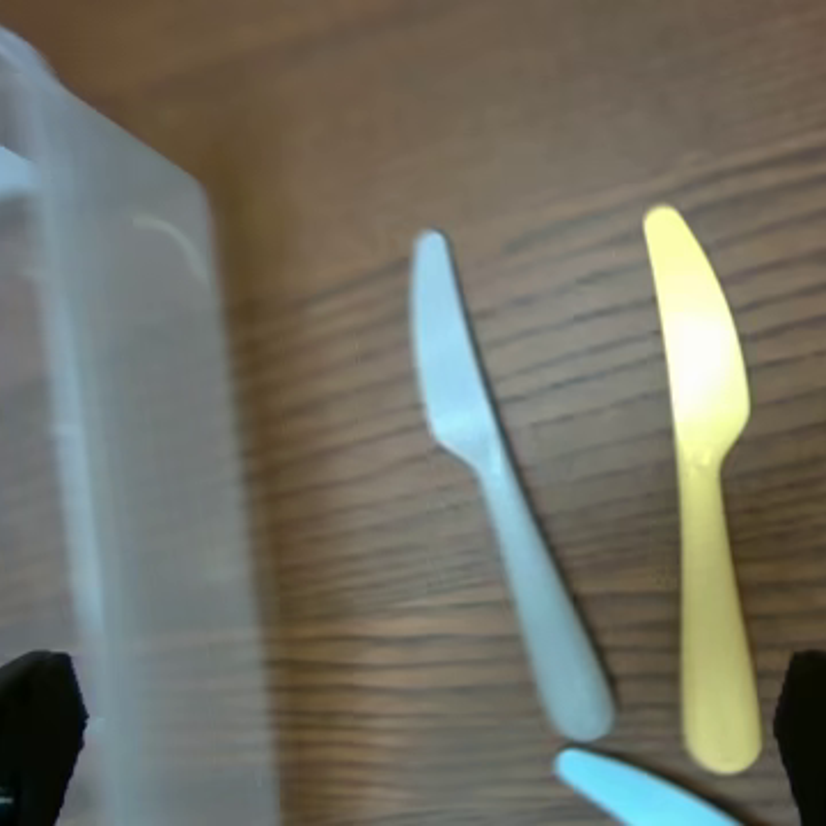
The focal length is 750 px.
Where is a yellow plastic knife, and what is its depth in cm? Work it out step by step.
Pixel: (719, 719)
Edges: (690, 234), (732, 772)
Apparent size = sqrt((732 - 690)^2 + (772 - 234)^2) = 540 px
True size: about 16.7 cm
Distance = focal length * true size / apparent size = 750 * 16.7 / 540 = 23.2 cm
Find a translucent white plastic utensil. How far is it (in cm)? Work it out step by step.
Pixel: (572, 684)
Edges: (413, 266), (586, 740)
Apparent size = sqrt((586 - 413)^2 + (740 - 266)^2) = 505 px
True size: about 16.8 cm
Distance = focal length * true size / apparent size = 750 * 16.8 / 505 = 25.0 cm
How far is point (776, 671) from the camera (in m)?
0.23
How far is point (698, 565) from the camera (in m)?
0.23
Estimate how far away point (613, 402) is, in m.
0.24
